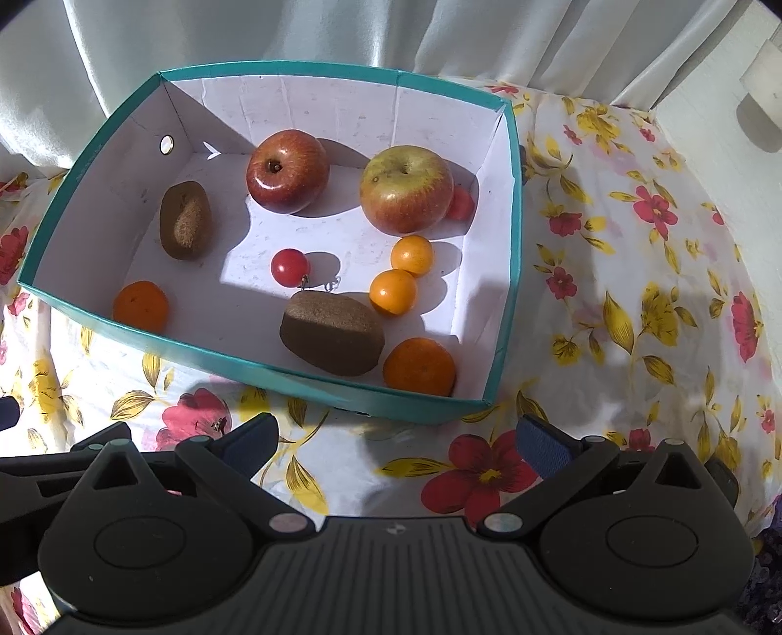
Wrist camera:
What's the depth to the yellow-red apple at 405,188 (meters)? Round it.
Approximately 0.23 meters.

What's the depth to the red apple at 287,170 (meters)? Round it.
Approximately 0.24 meters.

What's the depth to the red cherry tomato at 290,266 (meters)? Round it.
Approximately 0.24 meters.

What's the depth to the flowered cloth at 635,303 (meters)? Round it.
Approximately 0.29 meters.

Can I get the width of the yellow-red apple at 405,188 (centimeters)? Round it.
Around 7 centimeters, I'd say.

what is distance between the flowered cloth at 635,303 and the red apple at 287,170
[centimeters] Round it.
That's roughly 32 centimeters.

